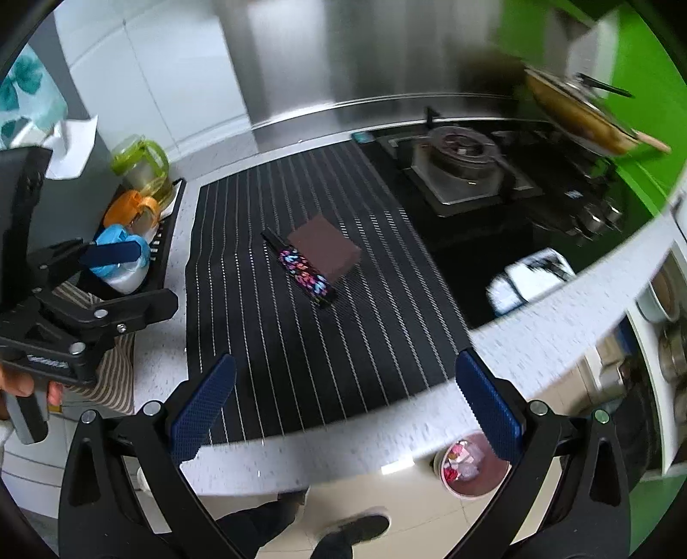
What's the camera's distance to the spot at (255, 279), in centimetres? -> 30.6
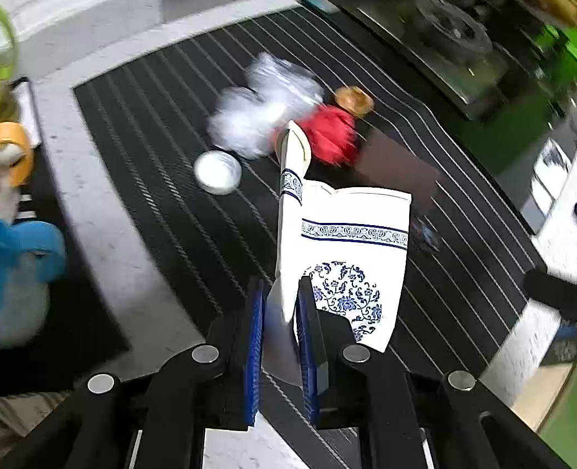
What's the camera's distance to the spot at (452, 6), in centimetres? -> 37.1
